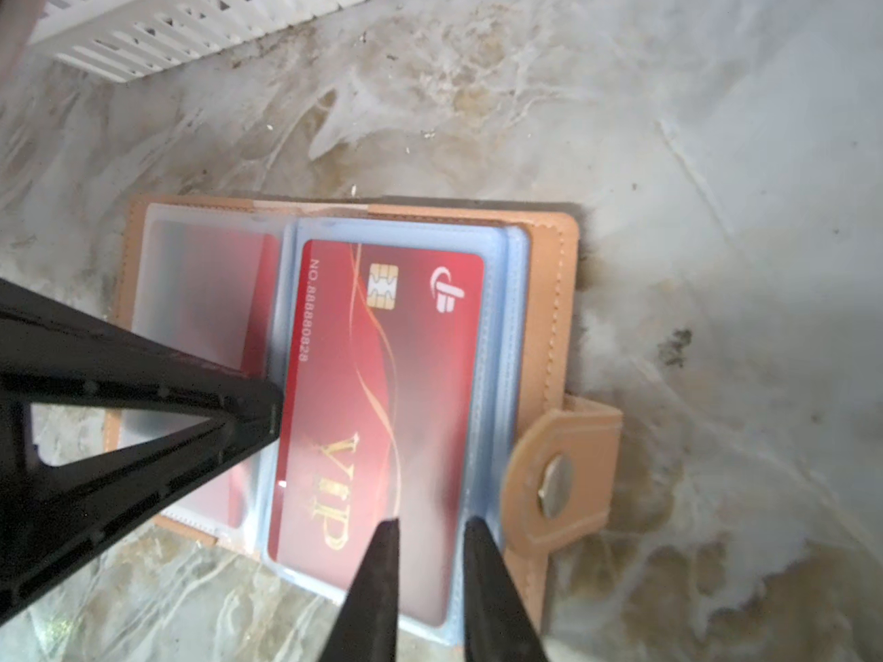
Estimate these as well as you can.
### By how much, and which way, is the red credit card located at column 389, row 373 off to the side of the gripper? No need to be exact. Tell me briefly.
About 1cm left.

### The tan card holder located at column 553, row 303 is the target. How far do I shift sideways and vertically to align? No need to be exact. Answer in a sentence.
Adjust 3cm right and 4cm up.

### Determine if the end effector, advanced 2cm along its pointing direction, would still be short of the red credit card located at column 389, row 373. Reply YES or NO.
YES

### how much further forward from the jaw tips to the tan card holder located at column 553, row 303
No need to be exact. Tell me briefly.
3cm or so.

